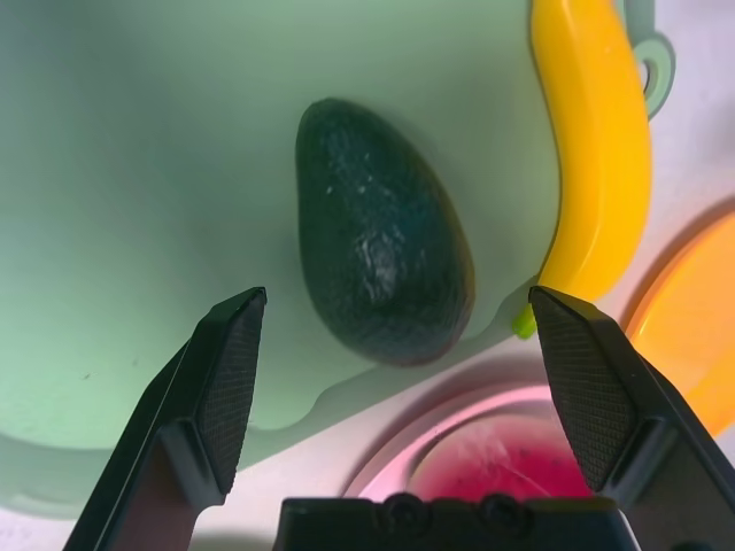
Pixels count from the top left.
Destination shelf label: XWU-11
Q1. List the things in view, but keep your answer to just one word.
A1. Produce

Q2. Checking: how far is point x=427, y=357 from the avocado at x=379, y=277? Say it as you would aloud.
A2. Four centimetres

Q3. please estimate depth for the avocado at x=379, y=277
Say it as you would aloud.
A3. Fourteen centimetres

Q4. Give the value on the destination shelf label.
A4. The destination shelf label is XWU-11.

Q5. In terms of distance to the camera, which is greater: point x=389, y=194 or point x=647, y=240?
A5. Point x=647, y=240

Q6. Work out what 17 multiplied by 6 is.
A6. 17 multiplied by 6 is 102.

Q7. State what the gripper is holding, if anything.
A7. The gripper isn't holding anything.

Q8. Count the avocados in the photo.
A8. There is one avocado.

